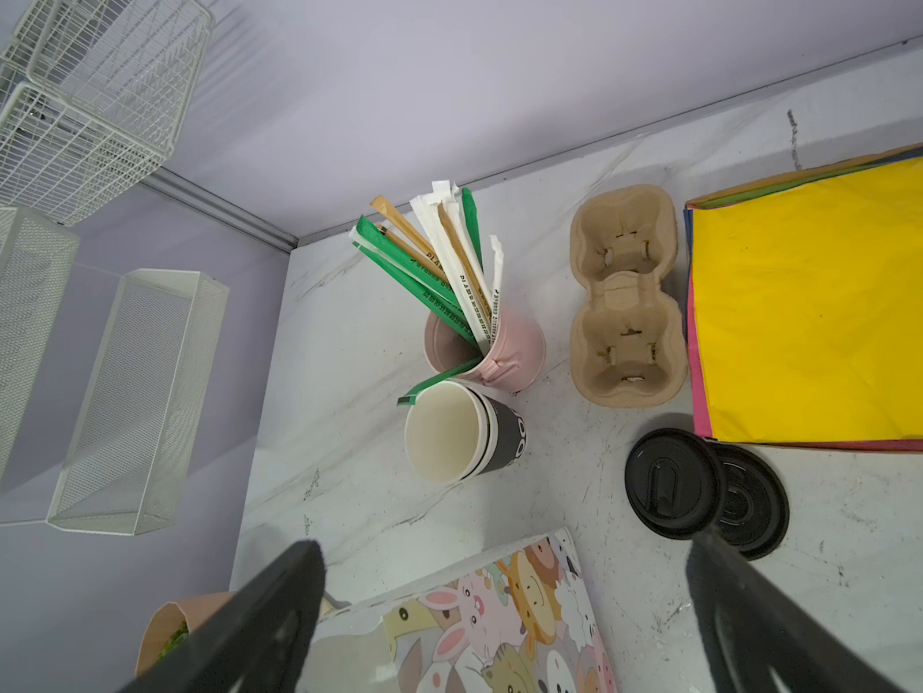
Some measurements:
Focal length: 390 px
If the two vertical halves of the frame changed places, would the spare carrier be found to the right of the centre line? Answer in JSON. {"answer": "no"}
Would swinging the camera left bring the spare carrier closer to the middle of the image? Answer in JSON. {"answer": "no"}
